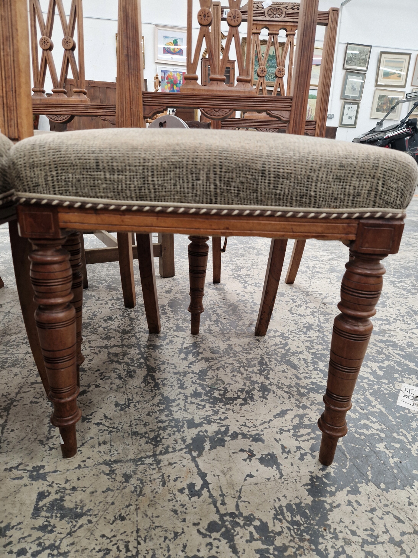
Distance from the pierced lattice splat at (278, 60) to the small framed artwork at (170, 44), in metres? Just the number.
3.485
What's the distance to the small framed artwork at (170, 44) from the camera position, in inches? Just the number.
193.6
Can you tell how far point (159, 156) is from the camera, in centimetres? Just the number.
121.9
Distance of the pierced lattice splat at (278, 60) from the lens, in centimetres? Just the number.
194.9
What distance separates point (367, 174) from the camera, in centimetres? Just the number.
122.6
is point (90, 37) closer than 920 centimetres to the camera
yes
